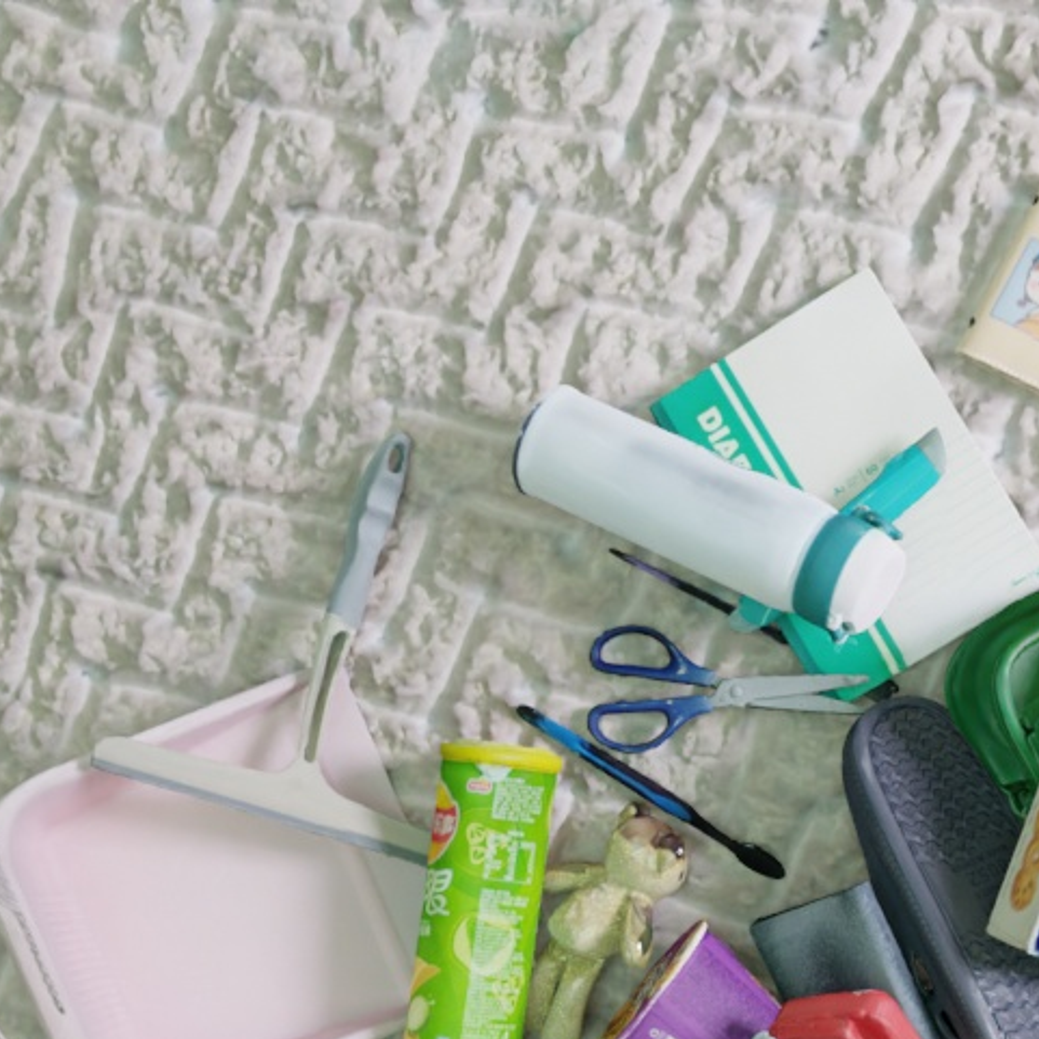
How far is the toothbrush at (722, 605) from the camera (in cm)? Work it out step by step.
Edges: (610, 553), (898, 693)
Real span across the view ~ 18.5 cm
Span in pixels = sqrt((898 - 610)**2 + (693 - 553)**2) = 320 px
Focal length ~ 1980 px
Distance from the camera = focal length * real span / span in pixels = 1980 * 18.5 / 320 = 114.5 cm
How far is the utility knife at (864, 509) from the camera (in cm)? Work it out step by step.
Edges: (740, 628), (942, 439)
Real span across the view ~ 15.6 cm
Span in pixels = sqrt((942 - 740)**2 + (628 - 439)**2) = 277 px
Distance from the camera = focal length * real span / span in pixels = 1980 * 15.6 / 277 = 111.5 cm
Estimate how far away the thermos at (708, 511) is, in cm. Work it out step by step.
Edges: (521, 431), (894, 598)
Real span across the view ~ 22.7 cm
Span in pixels = sqrt((894 - 521)**2 + (598 - 431)**2) = 409 px
Distance from the camera = focal length * real span / span in pixels = 1980 * 22.7 / 409 = 109.9 cm
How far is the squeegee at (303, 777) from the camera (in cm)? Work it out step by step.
Edges: (404, 434), (406, 862)
Real span across the view ~ 25.2 cm
Span in pixels = sqrt((406 - 404)**2 + (862 - 434)**2) = 428 px
Distance from the camera = focal length * real span / span in pixels = 1980 * 25.2 / 428 = 116.6 cm
